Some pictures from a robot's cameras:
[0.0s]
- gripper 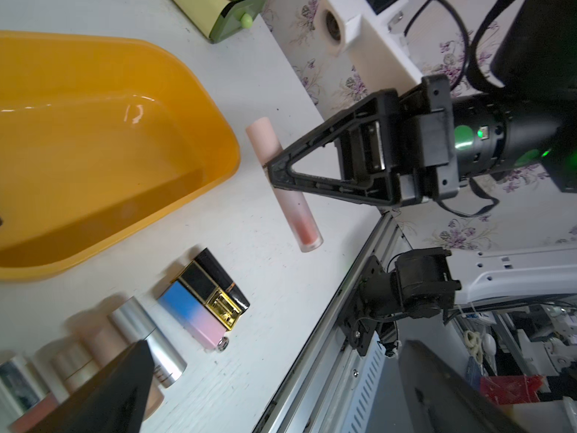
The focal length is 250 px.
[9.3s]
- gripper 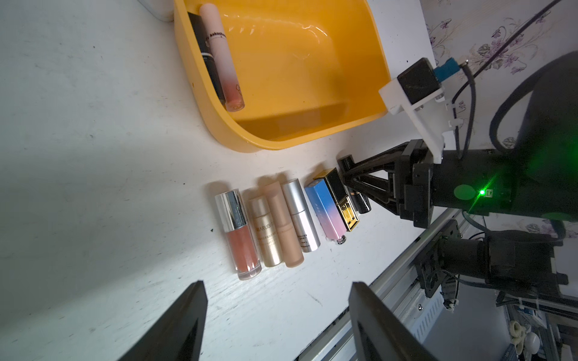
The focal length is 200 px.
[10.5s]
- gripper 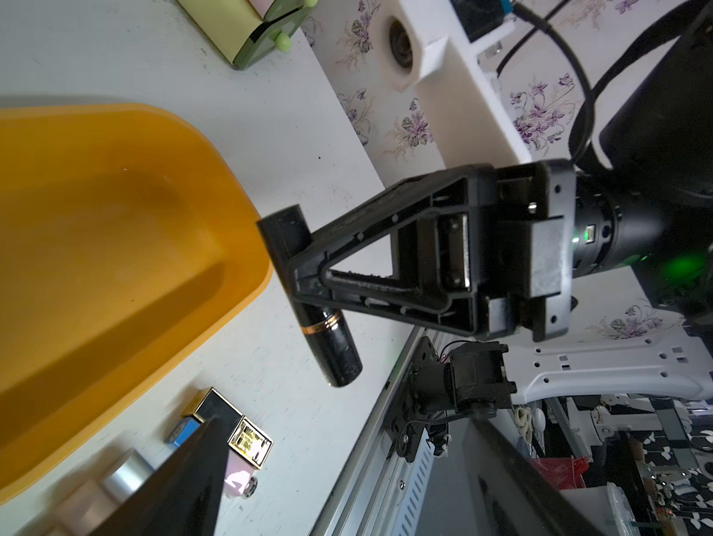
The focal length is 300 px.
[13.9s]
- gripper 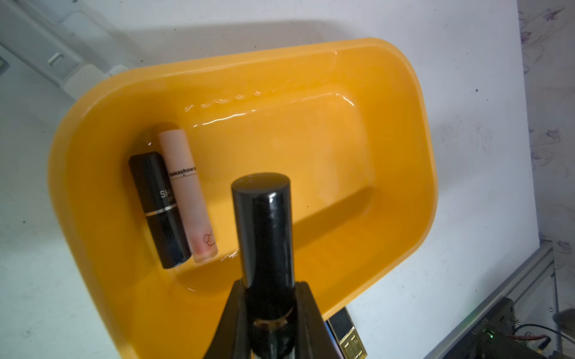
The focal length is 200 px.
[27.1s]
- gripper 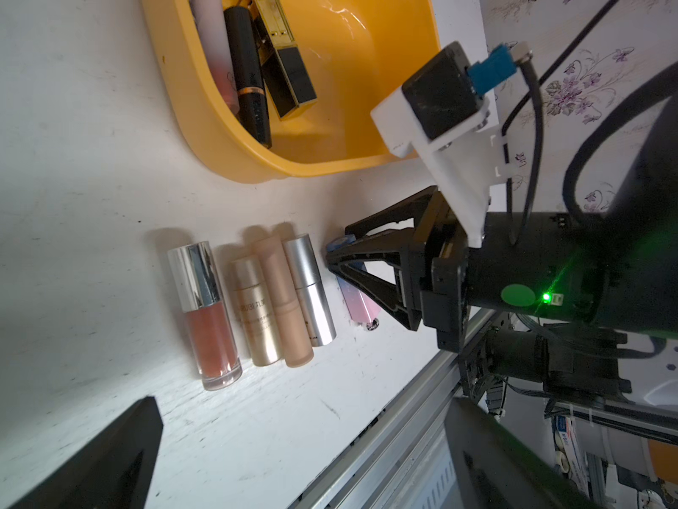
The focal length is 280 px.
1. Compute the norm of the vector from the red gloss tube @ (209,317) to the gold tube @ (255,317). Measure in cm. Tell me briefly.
Straight line: 3.0 centimeters.
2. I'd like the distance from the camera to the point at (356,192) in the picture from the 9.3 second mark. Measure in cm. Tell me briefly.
Looks like 27.4 centimeters.
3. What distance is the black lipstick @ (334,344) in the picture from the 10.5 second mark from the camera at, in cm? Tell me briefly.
It's about 13.0 centimeters away.
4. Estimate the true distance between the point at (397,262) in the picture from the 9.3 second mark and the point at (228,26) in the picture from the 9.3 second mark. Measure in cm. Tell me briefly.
~39.9 centimeters
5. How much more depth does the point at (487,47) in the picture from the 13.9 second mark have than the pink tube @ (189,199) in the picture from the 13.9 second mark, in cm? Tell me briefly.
by 19.1 centimeters
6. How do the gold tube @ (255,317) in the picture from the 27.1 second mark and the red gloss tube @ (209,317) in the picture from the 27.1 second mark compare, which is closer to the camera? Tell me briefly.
The red gloss tube, I think.
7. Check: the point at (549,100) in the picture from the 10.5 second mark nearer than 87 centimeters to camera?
yes
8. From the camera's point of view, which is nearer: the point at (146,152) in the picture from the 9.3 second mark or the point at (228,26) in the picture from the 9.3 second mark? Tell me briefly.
It's the point at (146,152) in the picture from the 9.3 second mark.
